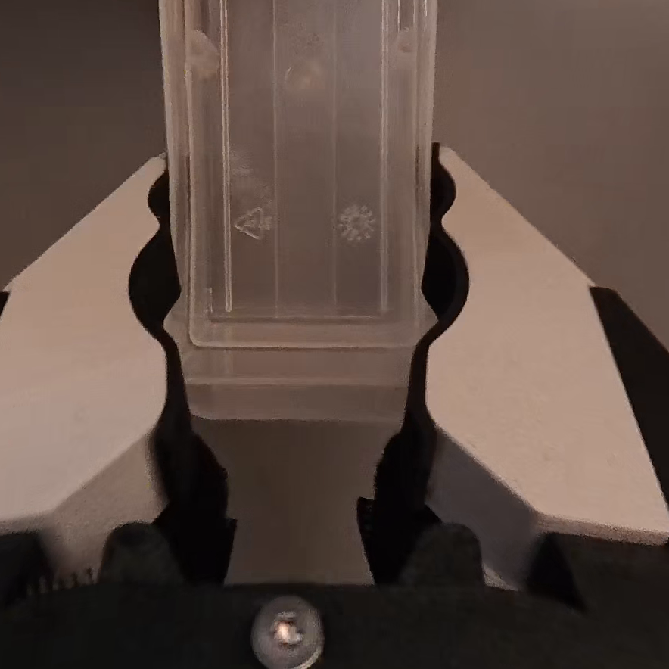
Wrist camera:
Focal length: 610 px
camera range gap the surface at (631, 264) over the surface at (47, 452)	0.139 m
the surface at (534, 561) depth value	0.071 m
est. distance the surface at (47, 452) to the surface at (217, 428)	0.124 m
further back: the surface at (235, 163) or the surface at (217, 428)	the surface at (217, 428)
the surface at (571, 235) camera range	0.205 m
